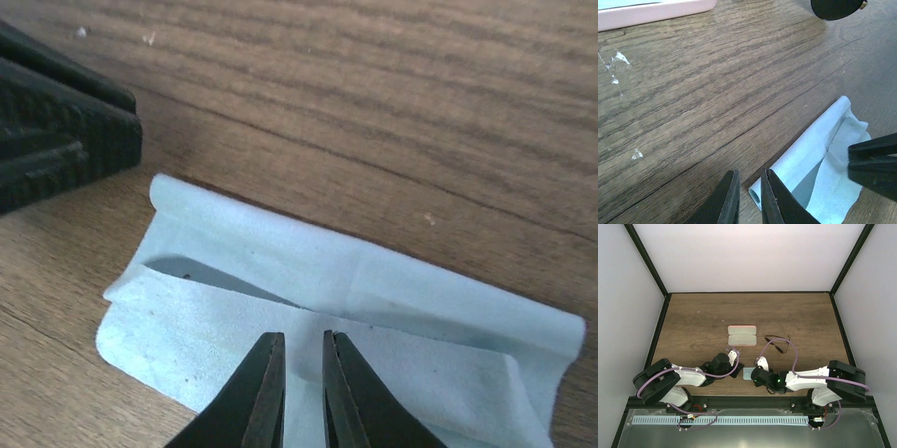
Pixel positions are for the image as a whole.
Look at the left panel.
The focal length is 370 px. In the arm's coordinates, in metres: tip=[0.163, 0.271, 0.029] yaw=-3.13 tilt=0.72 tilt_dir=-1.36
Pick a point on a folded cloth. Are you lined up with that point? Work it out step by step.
Folded cloth: pixel (374, 280)
Spot straight below the gripper: (309, 352)
Offset right in the picture ≈ 0.019 m
Offset up in the picture ≈ 0.021 m
Picture right, in the arm's axes = (cos(yaw), sin(yaw)) = (cos(-3.13), sin(-3.13)) = (-1.000, -0.012)
Picture up, in the arm's axes = (-sin(yaw), cos(yaw)) = (0.012, -1.000)
Move = offset right × picture right + offset up × picture up = 0.019 × (-1.000, -0.012) + 0.021 × (0.012, -1.000) = (-0.019, -0.021) m
Goal = tip + move = (0.163, 0.271) + (-0.019, -0.021) = (0.144, 0.250) m
Length of the move = √((-0.019)² + (-0.021)²) = 0.028 m
Lined up (within 0.02 m)? 0.028 ≥ 0.02, so no
